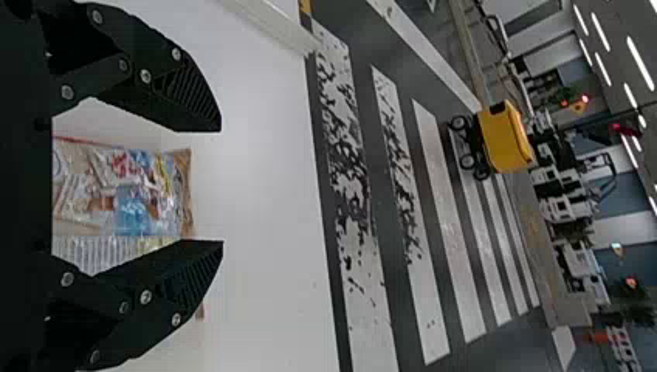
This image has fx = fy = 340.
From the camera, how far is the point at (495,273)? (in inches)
That's 149.4 inches.
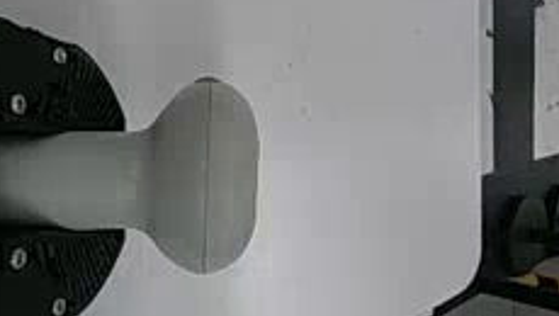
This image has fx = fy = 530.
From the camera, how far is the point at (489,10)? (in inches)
That's 73.9 inches.
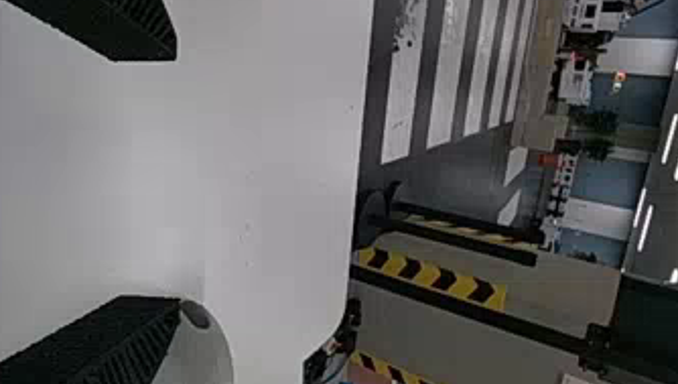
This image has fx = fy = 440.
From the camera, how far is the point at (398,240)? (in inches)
That's 100.7 inches.
